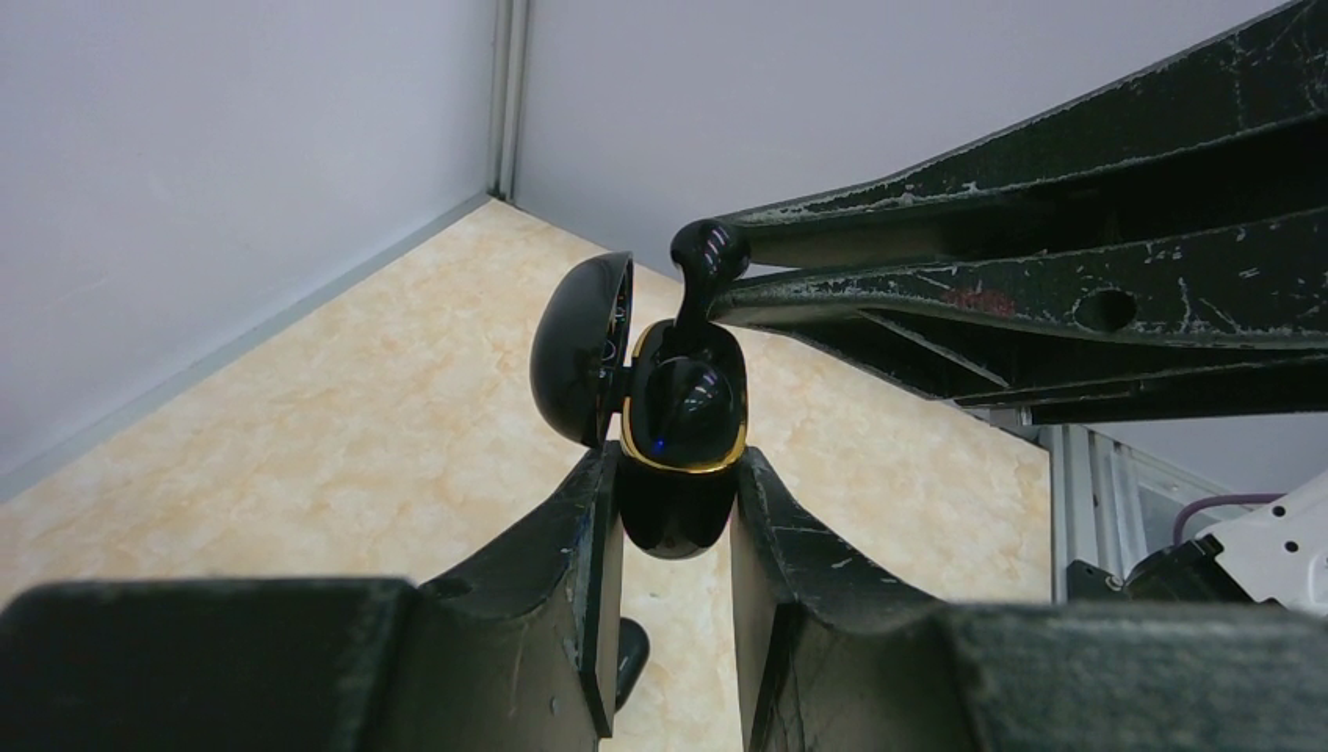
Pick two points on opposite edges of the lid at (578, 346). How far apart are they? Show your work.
Physical size ≈ 1.6 cm
Endpoints: (534, 341), (623, 352)
Size in pixels = √((623 − 534)² + (352 − 341)²) = 90 px
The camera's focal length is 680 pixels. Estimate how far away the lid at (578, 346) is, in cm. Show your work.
Distance = focal length × physical size ÷ size in pixels = 680 × 1.6 ÷ 90 = 12.1 cm
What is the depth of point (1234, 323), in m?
0.109
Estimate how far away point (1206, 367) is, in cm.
12.5
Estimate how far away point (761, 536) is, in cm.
9.3
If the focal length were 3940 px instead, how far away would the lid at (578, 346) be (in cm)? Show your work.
Distance = focal length × physical size ÷ size in pixels = 3940 × 1.6 ÷ 90 = 70.0 cm
